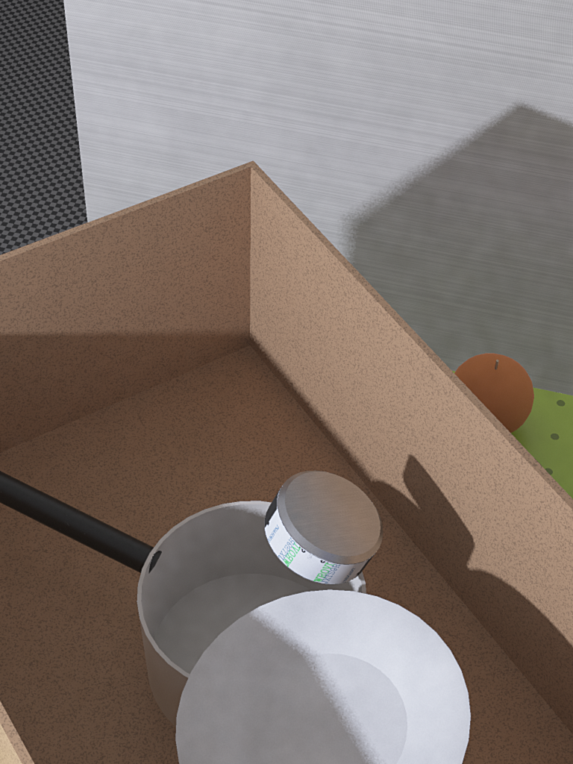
> How wide is the can located at (323,527) where the fingers would close on it? A rough figure will do. Tell me briefly.
3 in wide.
